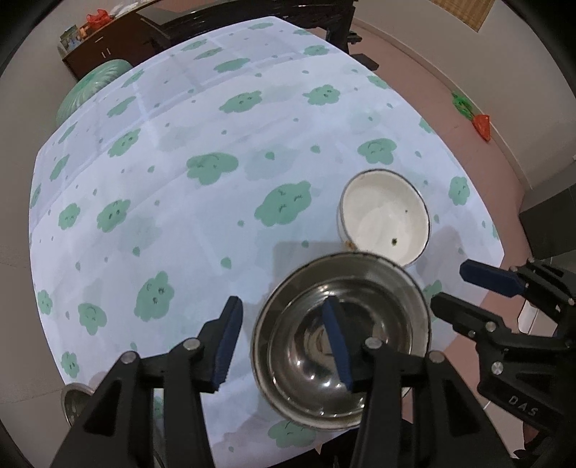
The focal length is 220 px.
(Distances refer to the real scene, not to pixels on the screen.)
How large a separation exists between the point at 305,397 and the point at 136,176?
0.334m

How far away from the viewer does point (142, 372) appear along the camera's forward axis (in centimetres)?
6.3

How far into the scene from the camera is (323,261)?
0.560ft

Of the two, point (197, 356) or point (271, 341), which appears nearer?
point (197, 356)

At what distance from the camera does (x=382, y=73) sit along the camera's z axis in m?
1.362

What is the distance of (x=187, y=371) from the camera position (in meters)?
0.062

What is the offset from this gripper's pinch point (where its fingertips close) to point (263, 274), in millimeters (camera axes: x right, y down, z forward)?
(-19, -5, 101)

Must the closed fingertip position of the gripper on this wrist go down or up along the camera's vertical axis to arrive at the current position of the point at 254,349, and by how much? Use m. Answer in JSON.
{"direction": "down", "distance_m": 0.044}

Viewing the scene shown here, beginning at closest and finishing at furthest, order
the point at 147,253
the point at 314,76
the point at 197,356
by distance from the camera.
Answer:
the point at 197,356 → the point at 147,253 → the point at 314,76

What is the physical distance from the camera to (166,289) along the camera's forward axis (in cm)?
22.4

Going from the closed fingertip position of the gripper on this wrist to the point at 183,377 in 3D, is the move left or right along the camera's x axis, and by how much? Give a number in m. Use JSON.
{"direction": "left", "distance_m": 0.033}

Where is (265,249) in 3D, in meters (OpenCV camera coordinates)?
(-0.018, 0.003, 0.237)

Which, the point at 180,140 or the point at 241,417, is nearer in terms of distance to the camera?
the point at 241,417

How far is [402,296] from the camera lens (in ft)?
0.555

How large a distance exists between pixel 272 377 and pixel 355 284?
0.340ft

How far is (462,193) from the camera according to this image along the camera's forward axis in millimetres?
258

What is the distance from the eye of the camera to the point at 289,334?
0.559ft

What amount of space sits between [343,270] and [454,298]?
9.1 centimetres

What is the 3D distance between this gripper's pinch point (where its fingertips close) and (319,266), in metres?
0.053

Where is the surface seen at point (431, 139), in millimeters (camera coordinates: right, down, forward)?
(254, -182, 277)

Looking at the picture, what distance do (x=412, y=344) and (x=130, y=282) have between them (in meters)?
0.315

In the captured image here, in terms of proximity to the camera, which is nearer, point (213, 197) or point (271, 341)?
point (271, 341)

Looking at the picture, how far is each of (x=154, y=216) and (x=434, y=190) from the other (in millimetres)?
384

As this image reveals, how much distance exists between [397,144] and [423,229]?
0.152 m

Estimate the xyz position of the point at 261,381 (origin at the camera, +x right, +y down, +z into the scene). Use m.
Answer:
(-0.016, 0.107, 0.150)

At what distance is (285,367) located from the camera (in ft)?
0.538

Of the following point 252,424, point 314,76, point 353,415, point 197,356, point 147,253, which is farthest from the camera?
point 314,76
